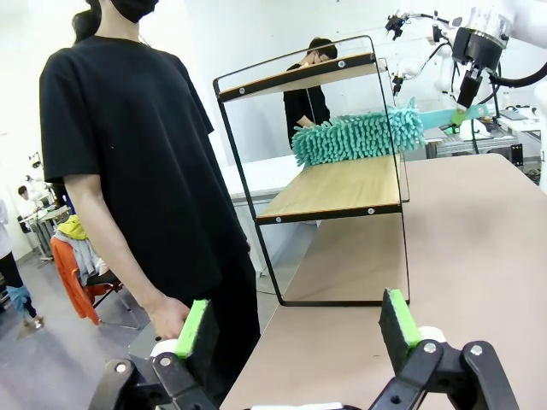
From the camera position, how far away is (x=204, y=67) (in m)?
1.915

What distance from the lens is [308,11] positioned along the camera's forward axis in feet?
10.344

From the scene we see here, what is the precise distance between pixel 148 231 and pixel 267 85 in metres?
0.362

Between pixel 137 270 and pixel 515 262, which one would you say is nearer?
pixel 515 262

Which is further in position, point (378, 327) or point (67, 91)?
point (67, 91)

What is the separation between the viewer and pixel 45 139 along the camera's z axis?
0.442 meters

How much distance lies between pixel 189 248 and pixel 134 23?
1.748 feet

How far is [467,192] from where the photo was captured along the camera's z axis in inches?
27.05

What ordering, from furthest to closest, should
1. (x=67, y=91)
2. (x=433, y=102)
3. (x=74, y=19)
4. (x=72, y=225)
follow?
(x=433, y=102) > (x=72, y=225) > (x=74, y=19) > (x=67, y=91)

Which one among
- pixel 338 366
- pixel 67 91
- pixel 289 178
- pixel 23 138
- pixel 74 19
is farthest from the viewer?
pixel 23 138

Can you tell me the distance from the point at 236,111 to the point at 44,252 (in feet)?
14.034

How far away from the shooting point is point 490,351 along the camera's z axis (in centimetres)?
7.8

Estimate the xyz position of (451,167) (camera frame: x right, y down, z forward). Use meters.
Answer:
(0.568, -0.136, 0.877)

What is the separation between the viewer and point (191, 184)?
0.658 metres

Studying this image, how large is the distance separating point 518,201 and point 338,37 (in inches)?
130.45

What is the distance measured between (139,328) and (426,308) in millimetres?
2091

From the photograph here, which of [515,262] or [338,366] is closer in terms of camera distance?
[338,366]

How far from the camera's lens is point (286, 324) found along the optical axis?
0.445m

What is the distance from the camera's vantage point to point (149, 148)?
553 millimetres

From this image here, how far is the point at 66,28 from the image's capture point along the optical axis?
3.747 meters

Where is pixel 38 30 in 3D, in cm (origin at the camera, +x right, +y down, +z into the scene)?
(-434.5, -330.6, 373.1)

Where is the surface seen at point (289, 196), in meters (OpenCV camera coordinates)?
(0.023, -0.021, 0.488)

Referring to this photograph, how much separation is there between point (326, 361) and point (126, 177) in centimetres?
46.2
